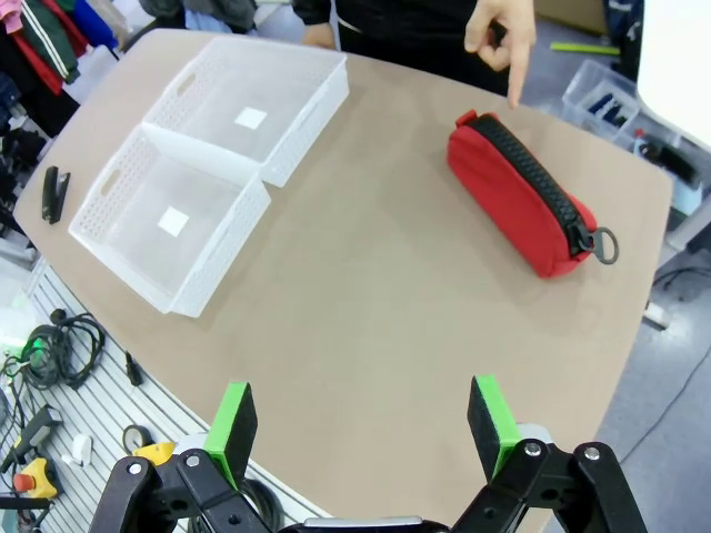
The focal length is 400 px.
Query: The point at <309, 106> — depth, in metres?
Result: ~0.502 m
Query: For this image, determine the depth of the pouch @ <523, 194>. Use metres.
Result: ~0.397 m
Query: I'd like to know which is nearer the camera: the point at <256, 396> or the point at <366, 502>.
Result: the point at <366, 502>
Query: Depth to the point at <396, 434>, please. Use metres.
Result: ~0.415 m
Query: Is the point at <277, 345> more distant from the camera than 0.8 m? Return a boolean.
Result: false
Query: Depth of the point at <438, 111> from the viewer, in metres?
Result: ~0.546 m
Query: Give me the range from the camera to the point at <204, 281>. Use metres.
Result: ~0.484 m
